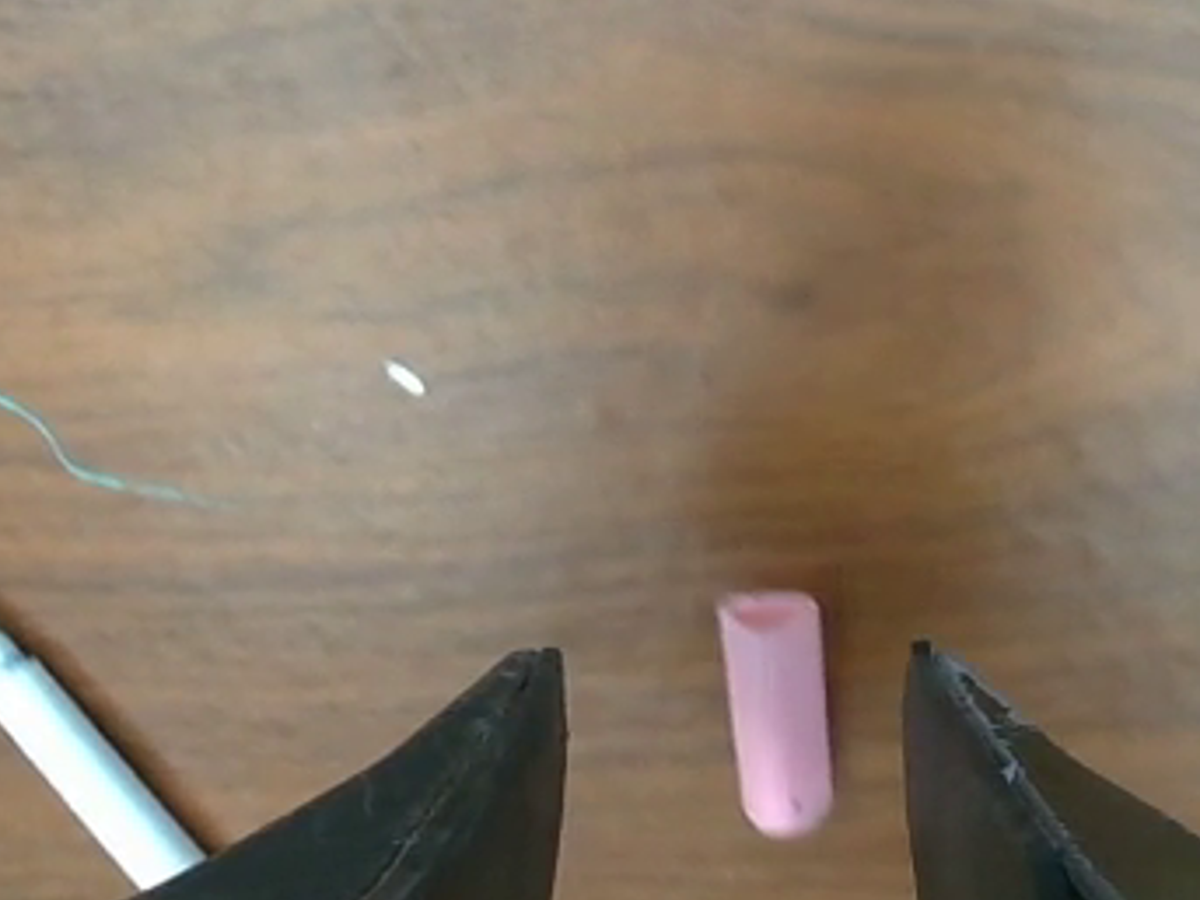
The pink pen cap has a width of 0.013 m.
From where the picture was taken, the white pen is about 0.196 m away.
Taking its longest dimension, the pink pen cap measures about 0.033 m.
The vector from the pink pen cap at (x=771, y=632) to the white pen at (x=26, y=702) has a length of 0.108 m.
